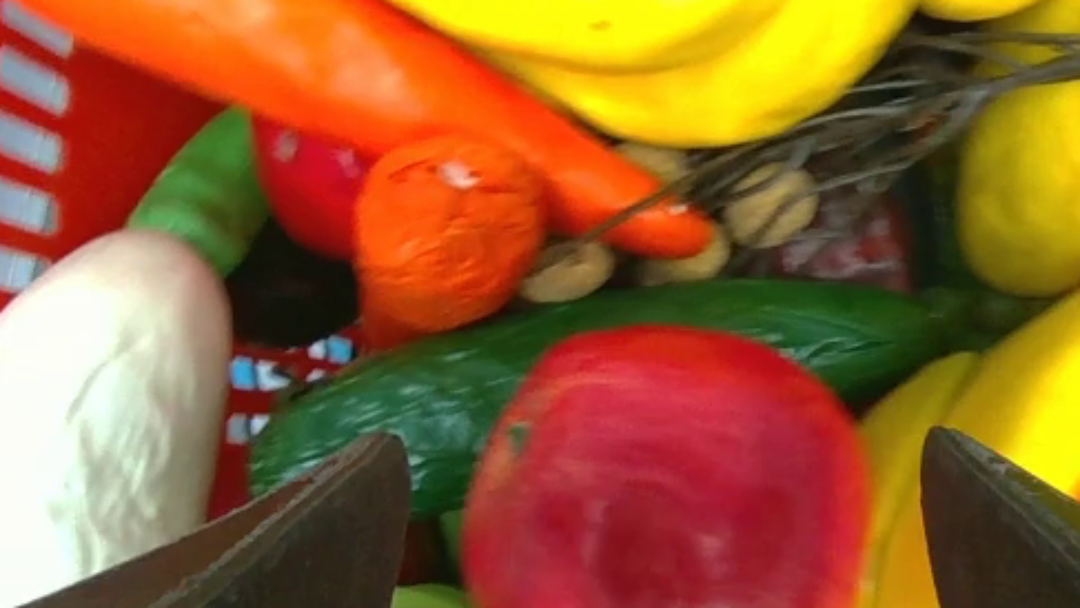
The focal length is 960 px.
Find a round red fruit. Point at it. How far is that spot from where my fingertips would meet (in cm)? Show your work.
Where the fingertips would meet: at (661, 453), depth ≈ 14.9 cm
Round red fruit: at (673, 553), depth ≈ 15.6 cm
Ahead = object depth - fingertip depth = 15.6 - 14.9 = 0.7 cm
Right of the fingertips ≈ 0.2 cm
Down from the fingertips ≈ 1.7 cm
Total distance = sqrt(ahead^2 + right^2 + down^2) = sqrt(0.7^2 + 0.2^2 + 1.7^2) = 1.8 cm
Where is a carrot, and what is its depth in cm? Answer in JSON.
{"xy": [273, 9], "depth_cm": 19.7}
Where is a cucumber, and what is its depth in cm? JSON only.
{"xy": [406, 393], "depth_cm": 21.7}
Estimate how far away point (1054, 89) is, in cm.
22.9
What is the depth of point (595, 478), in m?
0.16
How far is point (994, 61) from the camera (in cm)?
22.4
